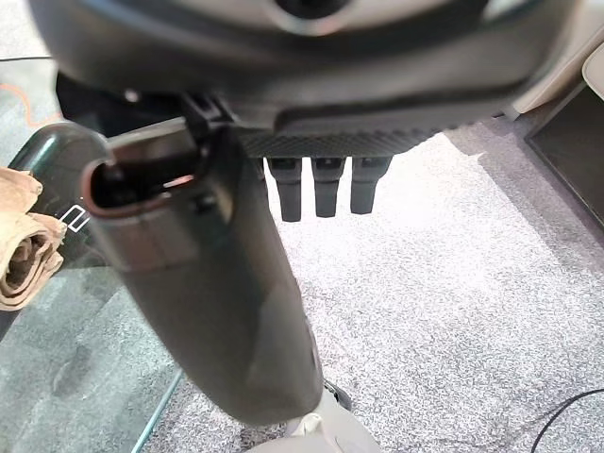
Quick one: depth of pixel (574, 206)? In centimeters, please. 66.3 cm
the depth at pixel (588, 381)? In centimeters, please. 51.5 cm
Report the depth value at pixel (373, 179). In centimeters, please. 12.2 cm
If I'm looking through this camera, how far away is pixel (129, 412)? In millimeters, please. 504 mm
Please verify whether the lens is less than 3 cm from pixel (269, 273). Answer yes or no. no
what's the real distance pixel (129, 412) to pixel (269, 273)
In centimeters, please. 61.4 cm
